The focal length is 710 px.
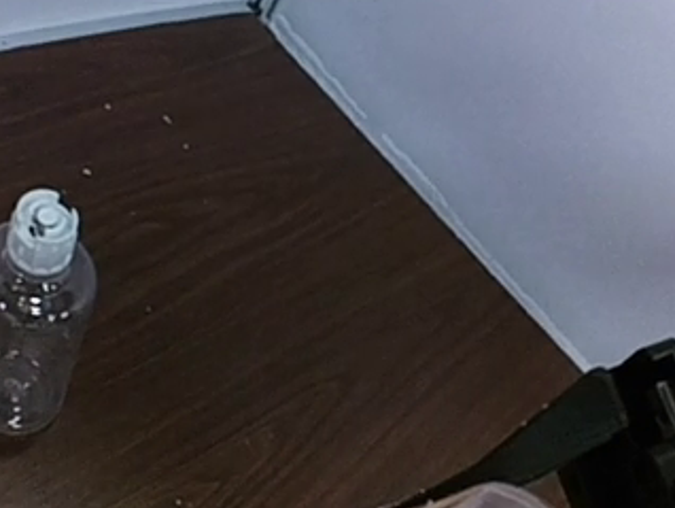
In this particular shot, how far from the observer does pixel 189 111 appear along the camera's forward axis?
68.1 centimetres

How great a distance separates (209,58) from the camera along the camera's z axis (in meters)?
0.746

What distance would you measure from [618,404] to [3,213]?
472mm

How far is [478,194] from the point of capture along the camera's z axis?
0.792 meters

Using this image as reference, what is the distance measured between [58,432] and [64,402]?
0.074 feet

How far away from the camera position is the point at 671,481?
0.173 metres

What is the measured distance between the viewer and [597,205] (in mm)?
704

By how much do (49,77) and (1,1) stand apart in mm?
88

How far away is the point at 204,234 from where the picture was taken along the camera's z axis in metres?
0.599

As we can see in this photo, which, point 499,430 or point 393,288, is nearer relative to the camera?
point 499,430

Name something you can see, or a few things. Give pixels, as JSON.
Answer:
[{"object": "clear bottle", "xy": [26, 343]}]

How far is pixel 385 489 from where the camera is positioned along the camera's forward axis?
1.721ft

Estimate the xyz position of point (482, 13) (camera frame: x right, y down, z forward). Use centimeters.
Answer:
(15.2, -25.5, 71.7)

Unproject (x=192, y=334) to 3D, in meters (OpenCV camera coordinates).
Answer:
(-0.110, 0.061, 0.533)

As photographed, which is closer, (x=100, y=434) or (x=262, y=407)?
(x=100, y=434)

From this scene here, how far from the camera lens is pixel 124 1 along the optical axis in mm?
711

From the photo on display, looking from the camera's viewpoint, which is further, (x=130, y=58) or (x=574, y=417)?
(x=130, y=58)

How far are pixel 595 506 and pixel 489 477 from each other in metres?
0.041
